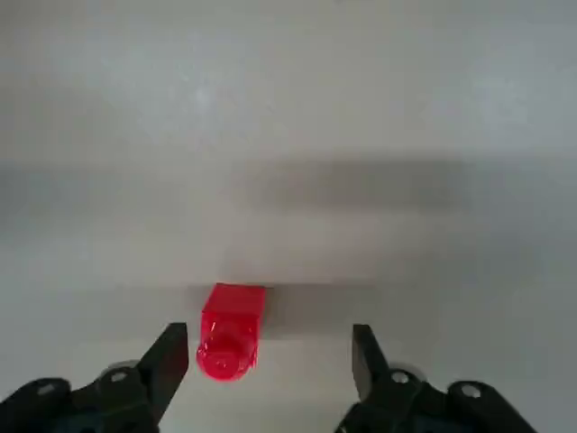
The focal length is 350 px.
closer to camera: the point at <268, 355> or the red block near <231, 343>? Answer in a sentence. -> For the point at <268, 355> versus the red block near <231, 343>, closer to the camera is the red block near <231, 343>.
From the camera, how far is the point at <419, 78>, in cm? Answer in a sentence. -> From where the picture was taken, the point at <419, 78> is about 19 cm away.
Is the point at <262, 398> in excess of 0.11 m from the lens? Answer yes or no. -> yes
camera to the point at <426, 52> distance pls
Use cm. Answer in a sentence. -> Along the camera's viewing axis, the point at <426, 52> is 18 cm out.
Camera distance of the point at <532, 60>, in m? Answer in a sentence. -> The point at <532, 60> lies at roughly 0.18 m from the camera.
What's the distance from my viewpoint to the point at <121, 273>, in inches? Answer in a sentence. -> From the viewpoint of this photo, the point at <121, 273> is 8 in away.
